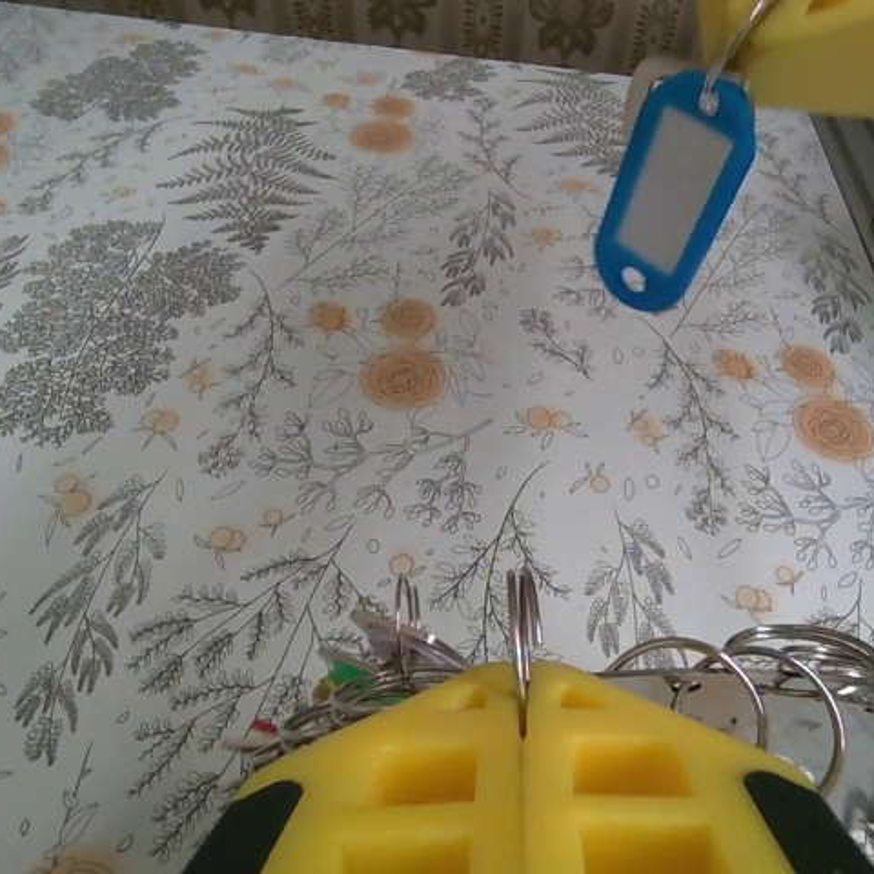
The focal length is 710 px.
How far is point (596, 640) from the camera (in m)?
0.256
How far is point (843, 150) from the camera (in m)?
0.503
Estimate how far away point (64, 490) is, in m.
0.277
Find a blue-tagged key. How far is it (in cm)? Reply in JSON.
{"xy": [676, 182], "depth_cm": 12.5}
